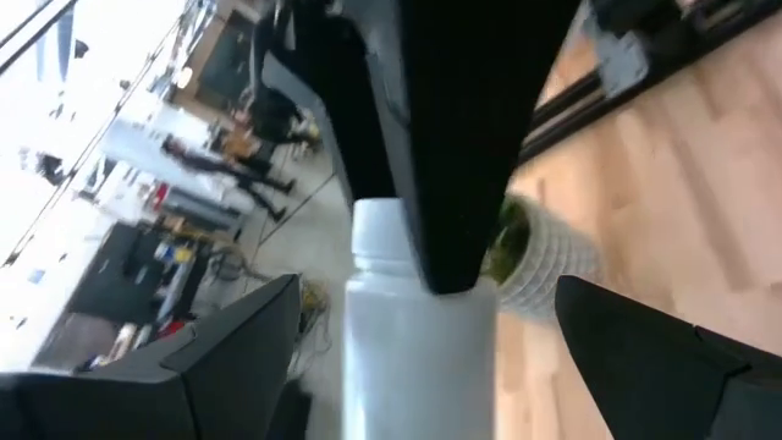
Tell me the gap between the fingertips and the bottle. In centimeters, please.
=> 2.2
